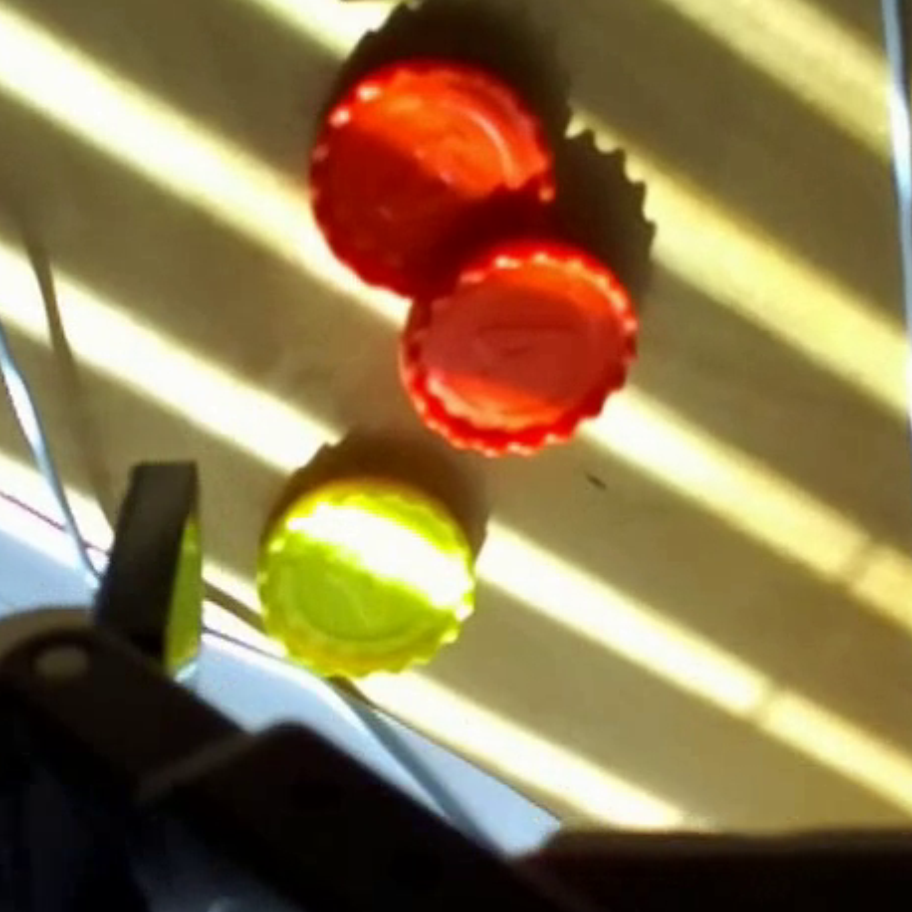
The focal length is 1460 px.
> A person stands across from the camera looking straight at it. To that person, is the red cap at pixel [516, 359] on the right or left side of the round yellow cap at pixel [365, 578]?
left
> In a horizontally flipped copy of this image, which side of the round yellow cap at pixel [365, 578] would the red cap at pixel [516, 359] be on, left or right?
left
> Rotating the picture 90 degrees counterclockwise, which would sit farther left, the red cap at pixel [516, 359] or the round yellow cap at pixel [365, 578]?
the red cap
